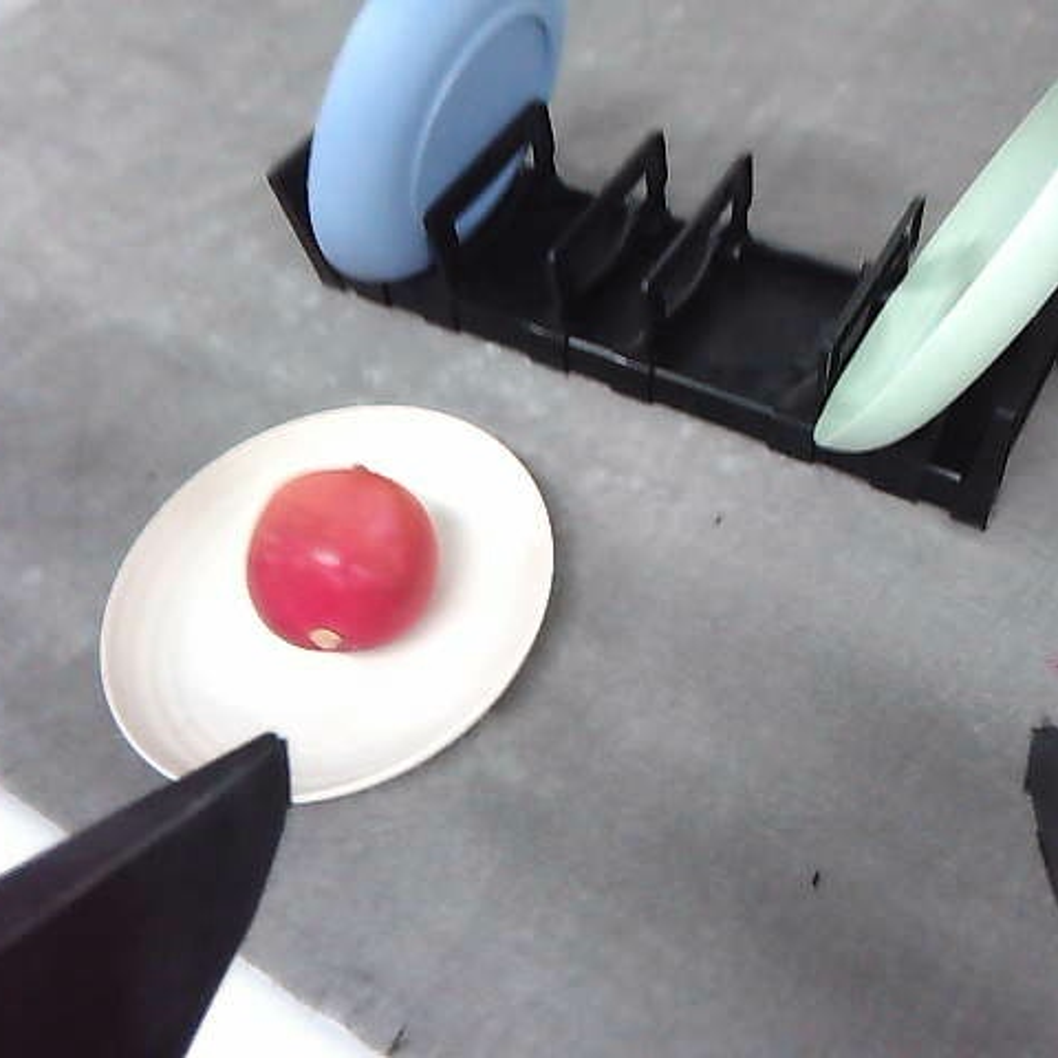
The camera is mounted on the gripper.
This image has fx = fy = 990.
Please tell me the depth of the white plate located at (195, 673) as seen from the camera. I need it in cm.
Approximately 44 centimeters

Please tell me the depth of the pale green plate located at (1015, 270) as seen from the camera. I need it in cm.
Approximately 33 centimeters

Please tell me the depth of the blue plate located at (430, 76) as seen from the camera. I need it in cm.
Approximately 44 centimeters

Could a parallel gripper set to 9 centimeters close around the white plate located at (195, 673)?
No

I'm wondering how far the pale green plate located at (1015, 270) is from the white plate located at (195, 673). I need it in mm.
Approximately 373 millimeters

